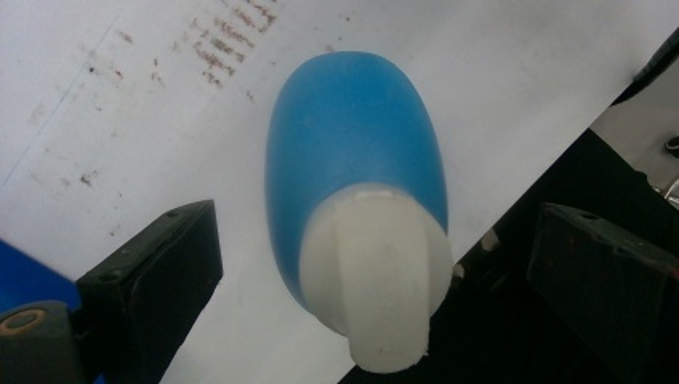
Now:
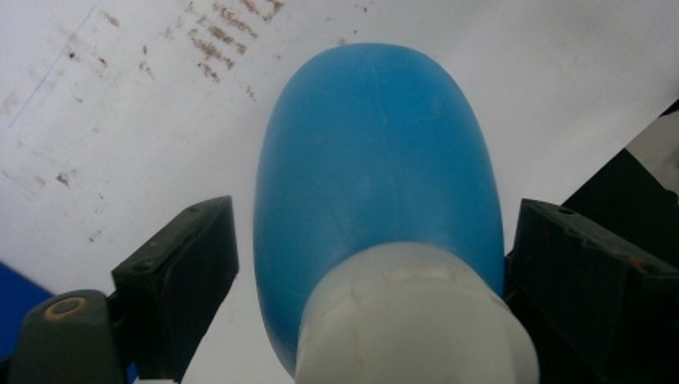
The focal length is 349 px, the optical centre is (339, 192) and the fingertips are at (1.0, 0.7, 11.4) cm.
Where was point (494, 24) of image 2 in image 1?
[460, 26]
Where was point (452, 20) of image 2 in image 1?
[424, 24]
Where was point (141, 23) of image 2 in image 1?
[152, 39]
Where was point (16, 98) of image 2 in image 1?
[44, 109]
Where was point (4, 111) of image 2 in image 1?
[32, 121]
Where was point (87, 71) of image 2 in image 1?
[105, 83]
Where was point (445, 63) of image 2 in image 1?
[420, 62]
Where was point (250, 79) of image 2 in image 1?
[249, 84]
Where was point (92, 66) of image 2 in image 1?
[109, 78]
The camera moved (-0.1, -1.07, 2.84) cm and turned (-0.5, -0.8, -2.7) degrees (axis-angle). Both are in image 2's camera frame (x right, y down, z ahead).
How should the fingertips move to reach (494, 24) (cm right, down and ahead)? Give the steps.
In image 1: (460, 26)
Lens distortion: small
Corrected for the turn = (460, 26) rotated by (0.5, 0.8, 2.7) degrees = (474, 27)
Parallax in x = 474 − 494 = -20 px
Pixels from centre = 474 − 339 = 135 px
Depth = (focal length × move right − pixels from centre × move ahead) / parallax = (349 × (-0.1) − 135 × 2.84) / (-20) = (-34.9 − 383.4) / (-20) = -418.3 / (-20) = 20.9 cm
Right of the camera = (x − centre x) × depth / focal length = (494 − 339) × 20.9 / 349 = 9.3 cm
Down from the camera = (y − centre y) × depth / focal length = (24 − 192) × 20.9 / 349 = -10.1 cm
From the fingertips = (right, down, depth) − fingertips = (9.3, -10.1, 20.9) − (1.0, 0.7, 11.4) = (8.3, -10.8, 9.5) cm
Between the fingers? no
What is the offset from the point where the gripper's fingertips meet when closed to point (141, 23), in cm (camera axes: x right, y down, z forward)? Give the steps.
In image 1: (152, 39)
Lens distortion: small
Corrected for the turn = (152, 39) rotated by (0.5, 0.8, 2.7) degrees = (165, 28)
Parallax in x = 165 − 141 = 24 px
Pixels from centre = 165 − 339 = -174 px
Depth = (focal length × move right − pixels from centre × move ahead) / parallax = (349 × (-0.1) − (-174) × 2.84) / 24 = (-34.9 − (-494.16)) / 24 = 459.26 / 24 = 19.1 cm
Right of the camera ≈ -11.0 cm
Down from the camera ≈ -9.4 cm
From the fingertips = (right, down, depth) − fingertips = (-11.0, -9.4, 19.1) − (1.0, 0.7, 11.4) = (-12.0, -10.1, 7.7) cm
Between the fingers? no
